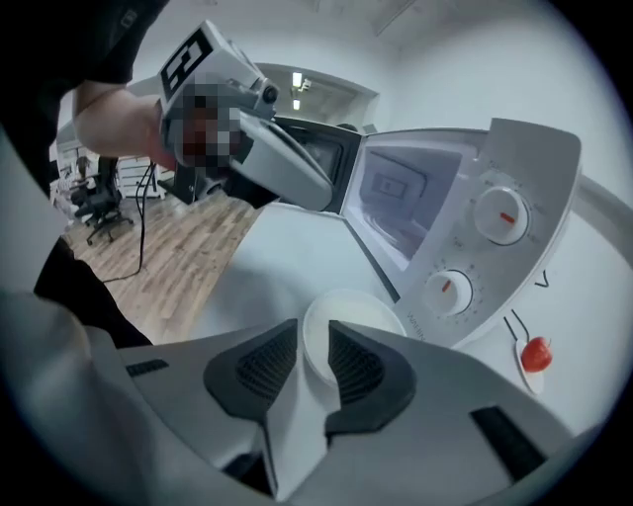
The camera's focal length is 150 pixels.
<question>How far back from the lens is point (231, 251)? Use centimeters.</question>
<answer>Its depth is about 138.5 cm.</answer>
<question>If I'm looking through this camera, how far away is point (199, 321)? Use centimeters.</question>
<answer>13.1 cm from the camera.</answer>
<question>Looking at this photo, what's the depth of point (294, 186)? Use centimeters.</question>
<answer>Depth: 9.9 cm.</answer>
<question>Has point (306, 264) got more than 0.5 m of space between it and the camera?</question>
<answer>Nope</answer>
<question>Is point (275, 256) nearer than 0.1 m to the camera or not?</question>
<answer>Nope</answer>
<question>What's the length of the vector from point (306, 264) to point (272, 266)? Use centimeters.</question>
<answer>Somewhere around 5.7 cm.</answer>
